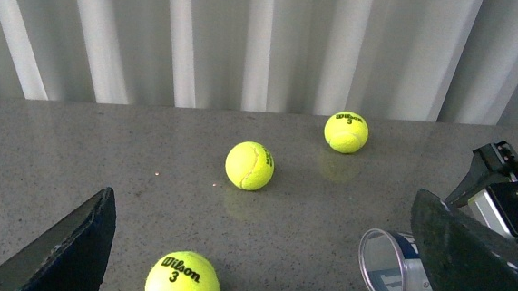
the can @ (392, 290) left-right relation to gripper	right
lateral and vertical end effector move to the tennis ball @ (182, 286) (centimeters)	left: 4.7; down: 20.4
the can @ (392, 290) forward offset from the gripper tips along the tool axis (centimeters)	16.5
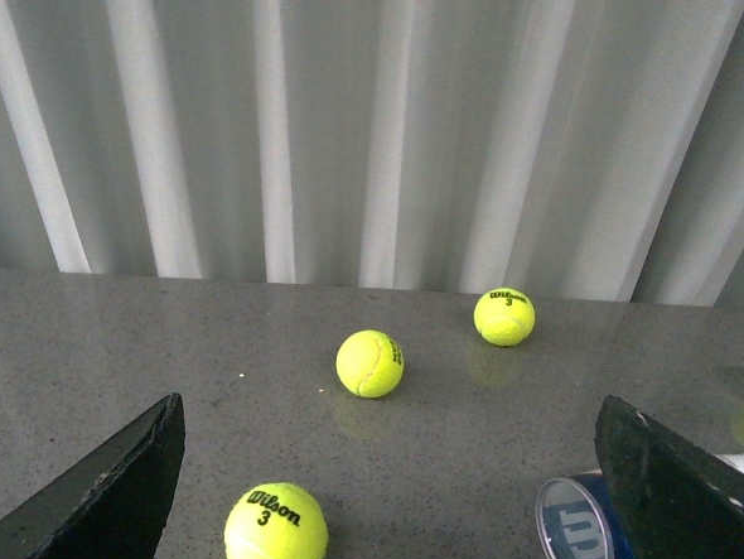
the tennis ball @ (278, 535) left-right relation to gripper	left
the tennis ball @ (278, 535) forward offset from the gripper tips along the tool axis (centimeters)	12.2
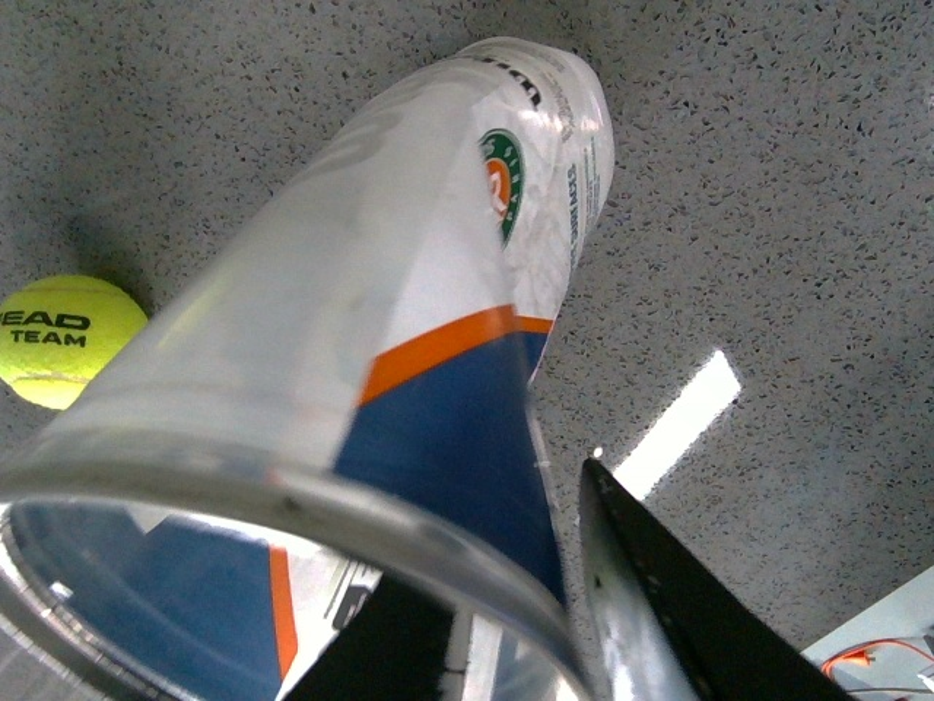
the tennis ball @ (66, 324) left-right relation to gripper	left
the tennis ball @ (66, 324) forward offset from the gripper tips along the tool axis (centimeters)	15.8
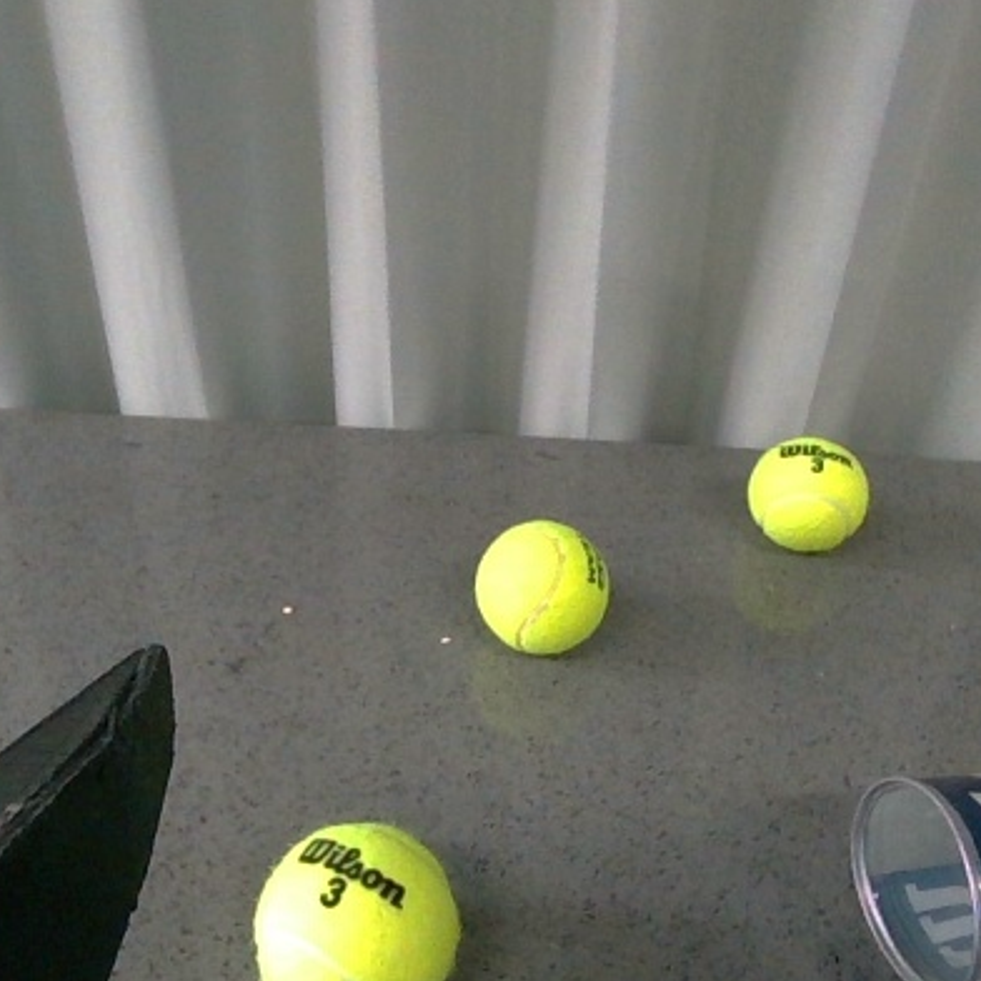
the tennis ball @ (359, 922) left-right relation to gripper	left
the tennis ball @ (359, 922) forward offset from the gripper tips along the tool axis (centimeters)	12.3
